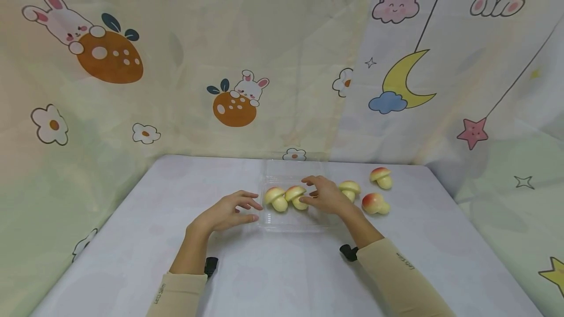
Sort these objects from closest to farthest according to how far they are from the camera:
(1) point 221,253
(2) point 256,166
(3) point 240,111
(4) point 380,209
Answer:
(1) point 221,253
(4) point 380,209
(3) point 240,111
(2) point 256,166

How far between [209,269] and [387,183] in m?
0.563

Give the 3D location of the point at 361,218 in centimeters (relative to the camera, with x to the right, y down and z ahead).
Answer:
(17.0, 14.1, 43.1)

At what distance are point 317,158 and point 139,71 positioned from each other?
615 millimetres

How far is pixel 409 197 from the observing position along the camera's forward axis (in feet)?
2.092

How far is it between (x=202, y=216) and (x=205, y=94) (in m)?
0.380

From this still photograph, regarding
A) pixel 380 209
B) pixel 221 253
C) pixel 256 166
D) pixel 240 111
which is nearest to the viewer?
pixel 221 253

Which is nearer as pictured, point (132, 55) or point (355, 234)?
point (355, 234)

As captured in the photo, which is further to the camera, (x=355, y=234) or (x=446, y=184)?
(x=446, y=184)

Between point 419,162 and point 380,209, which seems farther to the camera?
point 419,162

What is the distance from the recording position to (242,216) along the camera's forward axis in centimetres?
47.0

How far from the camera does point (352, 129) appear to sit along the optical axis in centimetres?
68.7

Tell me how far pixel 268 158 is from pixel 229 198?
0.325 metres

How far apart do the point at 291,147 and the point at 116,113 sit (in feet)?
1.739

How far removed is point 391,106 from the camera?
61.5 centimetres

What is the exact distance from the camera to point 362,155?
2.512 ft

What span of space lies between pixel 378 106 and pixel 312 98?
0.657 ft

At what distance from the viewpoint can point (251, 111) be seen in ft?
2.046

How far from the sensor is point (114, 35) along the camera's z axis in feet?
1.535

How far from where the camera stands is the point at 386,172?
656 millimetres

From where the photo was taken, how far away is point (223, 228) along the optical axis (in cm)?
43.9

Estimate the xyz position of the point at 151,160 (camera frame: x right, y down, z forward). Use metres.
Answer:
(-0.463, 0.009, 0.735)

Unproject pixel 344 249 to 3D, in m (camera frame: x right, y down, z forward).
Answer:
(0.147, 0.236, 0.476)
